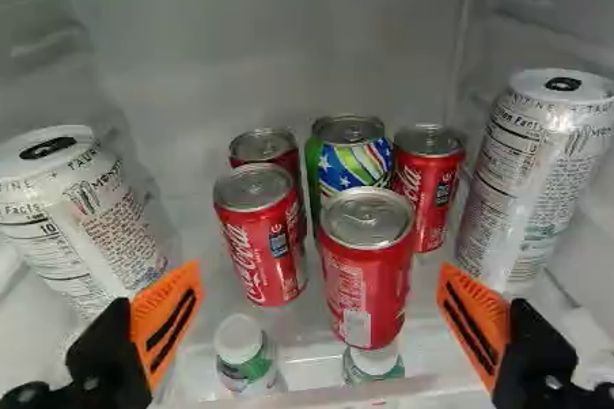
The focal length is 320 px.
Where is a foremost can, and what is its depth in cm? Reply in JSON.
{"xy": [368, 279], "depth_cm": 18.1}
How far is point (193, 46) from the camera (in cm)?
32.9
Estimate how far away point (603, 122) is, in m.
0.167
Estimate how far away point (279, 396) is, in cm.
21.0
